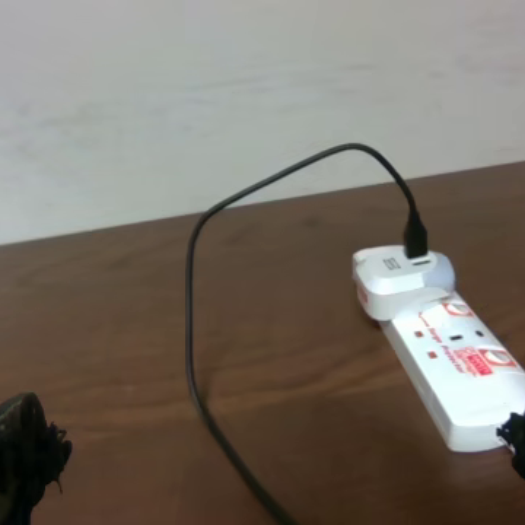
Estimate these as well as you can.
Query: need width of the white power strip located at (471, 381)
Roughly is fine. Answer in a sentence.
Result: The true width of the white power strip located at (471, 381) is 6 centimeters.
